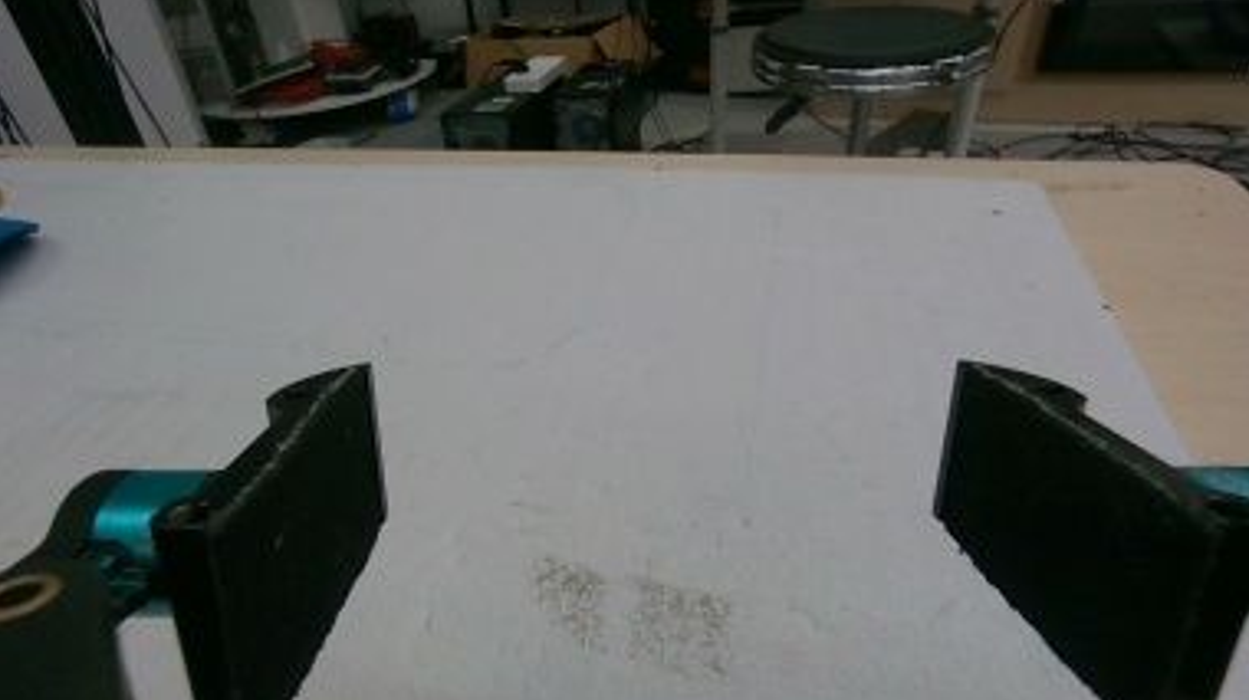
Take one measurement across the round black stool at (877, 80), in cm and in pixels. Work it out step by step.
True span ≈ 26.7 cm
Opposite edges: (764, 80), (981, 80)
Span in the image = 981 - 764 = 217 px
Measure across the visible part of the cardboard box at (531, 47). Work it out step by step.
True span ≈ 62.5 cm
Opposite edges: (469, 55), (642, 33)
Span in the image = √((642 - 469)² + (55 - 33)²) = 174 px
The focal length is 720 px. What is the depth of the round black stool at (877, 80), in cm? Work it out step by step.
Depth = focal length · true span / span in the image = 720 · 26.7 / 217 = 88.6 cm
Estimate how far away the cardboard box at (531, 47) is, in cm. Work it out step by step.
Depth = focal length · true span / span in the image = 720 · 62.5 / 174 = 258.6 cm
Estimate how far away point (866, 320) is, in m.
0.267
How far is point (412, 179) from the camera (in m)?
0.426
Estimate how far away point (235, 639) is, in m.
0.064
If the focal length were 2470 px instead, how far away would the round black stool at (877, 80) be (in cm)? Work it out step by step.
Depth = focal length · true span / span in the image = 2470 · 26.7 / 217 = 303.9 cm
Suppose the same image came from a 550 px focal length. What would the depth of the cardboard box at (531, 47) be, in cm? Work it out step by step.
Depth = focal length · true span / span in the image = 550 · 62.5 / 174 = 197.6 cm
